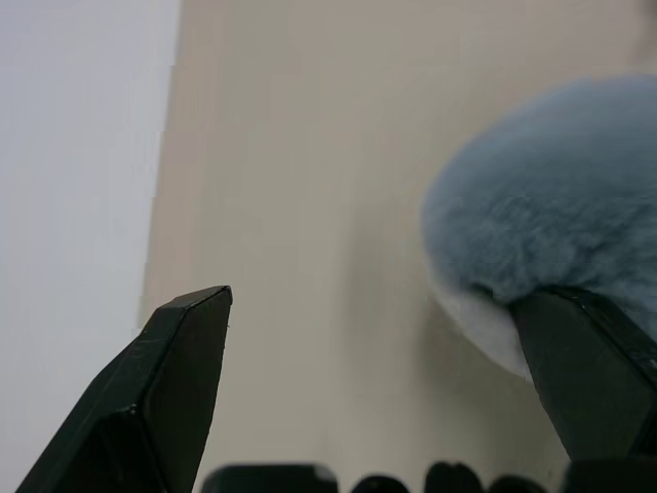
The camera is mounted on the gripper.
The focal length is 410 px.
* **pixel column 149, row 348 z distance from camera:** 6.8 cm.
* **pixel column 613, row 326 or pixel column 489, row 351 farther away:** Pixel column 489, row 351.
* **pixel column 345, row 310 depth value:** 21.3 cm.
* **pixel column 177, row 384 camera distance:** 6.8 cm.
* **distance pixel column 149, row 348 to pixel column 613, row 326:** 8.1 cm.
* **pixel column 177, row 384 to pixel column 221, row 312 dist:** 3.0 cm.
